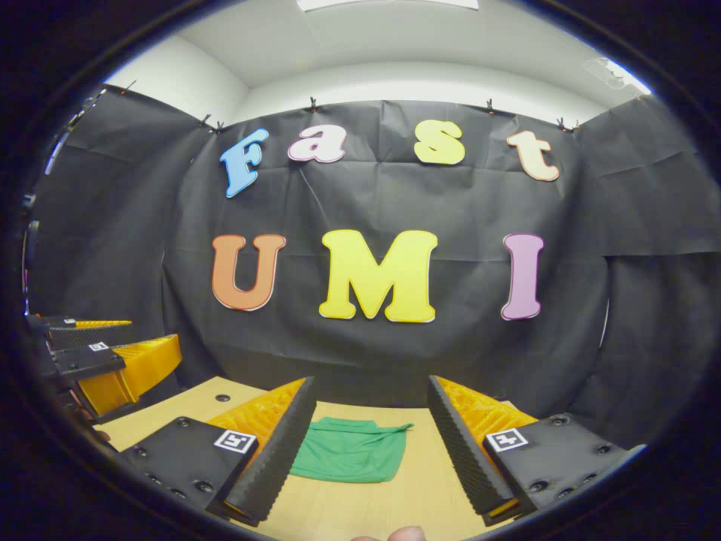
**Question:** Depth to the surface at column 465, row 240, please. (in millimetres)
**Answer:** 706

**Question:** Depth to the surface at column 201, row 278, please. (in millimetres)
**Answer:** 800

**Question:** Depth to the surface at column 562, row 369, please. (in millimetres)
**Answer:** 562

